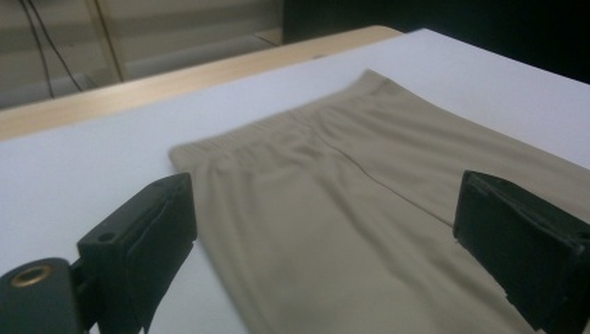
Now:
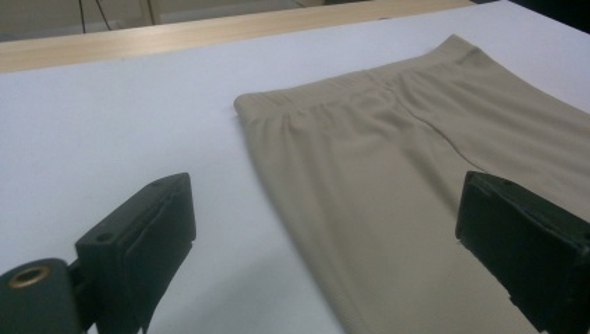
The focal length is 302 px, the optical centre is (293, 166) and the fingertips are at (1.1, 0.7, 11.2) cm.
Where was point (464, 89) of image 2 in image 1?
[373, 117]
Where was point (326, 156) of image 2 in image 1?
[246, 190]
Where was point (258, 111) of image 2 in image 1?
[188, 159]
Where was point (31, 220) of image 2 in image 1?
out of view
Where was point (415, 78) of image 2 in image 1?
[330, 112]
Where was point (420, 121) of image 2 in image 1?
[333, 149]
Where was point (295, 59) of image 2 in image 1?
[227, 106]
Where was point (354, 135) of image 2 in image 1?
[274, 168]
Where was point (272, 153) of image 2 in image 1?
[199, 193]
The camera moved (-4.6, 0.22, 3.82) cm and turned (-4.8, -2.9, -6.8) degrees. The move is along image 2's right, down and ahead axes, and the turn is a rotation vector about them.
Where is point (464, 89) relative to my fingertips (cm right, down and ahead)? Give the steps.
Same point in image 1: (373, 117)
Lens distortion: small
Corrected for the turn = (373, 117) rotated by (4.8, 2.9, 6.8) degrees = (398, 101)
Shift in x = 398 - 464 = -66 px
Pixels from centre = 398 - 293 = 105 px
Depth = (focal length * move right - pixels from centre * move ahead) / shift = (302 * (-4.6) - 105 * 3.82) / (-66) = (-1389.2 - 401.1) / (-66) = -1790.3 / (-66) = 27.1 cm
Right of the camera = (x - centre x) * depth / focal length = (464 - 293) * 27.1 / 302 = 15.3 cm
Down from the camera = (y - centre y) * depth / focal length = (89 - 166) * 27.1 / 302 = -6.9 cm
Offset = (right, down, depth) - fingertips = (15.3, -6.9, 27.1) - (1.1, 0.7, 11.2) = (14.2, -7.6, 15.9) cm
Would the fingertips close on that exact spot? no
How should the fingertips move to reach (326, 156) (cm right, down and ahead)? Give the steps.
Same point in image 1: (246, 190)
Lens distortion: small
Corrected for the turn = (246, 190) rotated by (4.8, 2.9, 6.8) degrees = (261, 160)
Shift in x = 261 - 326 = -65 px
Pixels from centre = 261 - 293 = -32 px
Depth = (focal length * move right - pixels from centre * move ahead) / shift = (302 * (-4.6) - (-32) * 3.82) / (-65) = (-1389.2 - (-122.24)) / (-65) = -1266.96 / (-65) = 19.5 cm
Right of the camera = (x - centre x) * depth / focal length = (326 - 293) * 19.5 / 302 = 2.1 cm
Down from the camera = (y - centre y) * depth / focal length = (156 - 166) * 19.5 / 302 = -0.6 cm
Offset = (right, down, depth) - fingertips = (2.1, -0.6, 19.5) - (1.1, 0.7, 11.2) = (1.0, -1.3, 8.3) cm
Would the fingertips close on that exact spot? no
